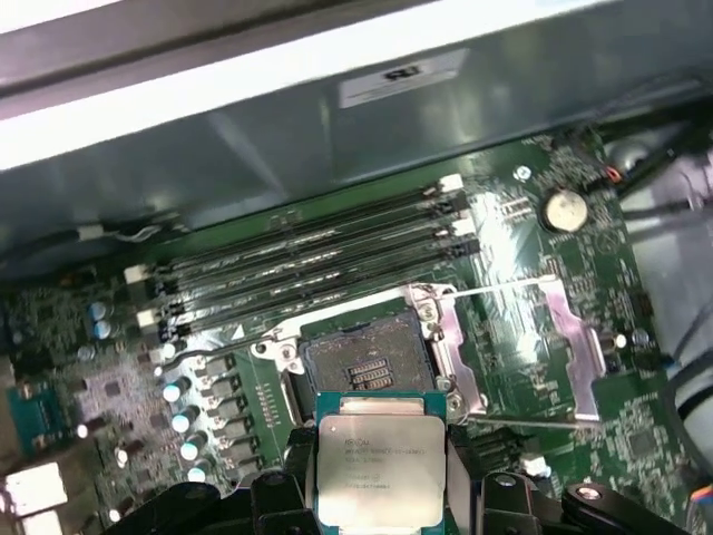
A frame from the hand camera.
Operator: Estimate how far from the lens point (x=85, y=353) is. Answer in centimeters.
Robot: That's 21.1 centimeters.
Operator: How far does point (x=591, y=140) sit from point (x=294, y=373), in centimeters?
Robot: It's about 18.5 centimeters.
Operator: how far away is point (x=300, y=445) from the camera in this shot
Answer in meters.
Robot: Estimated at 0.138 meters.
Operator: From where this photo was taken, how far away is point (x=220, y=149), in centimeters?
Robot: It's roughly 11.9 centimeters from the lens.
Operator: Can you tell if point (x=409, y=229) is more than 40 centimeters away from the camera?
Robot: no
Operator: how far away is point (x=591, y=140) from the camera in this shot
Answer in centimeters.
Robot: 21.7 centimeters, roughly.
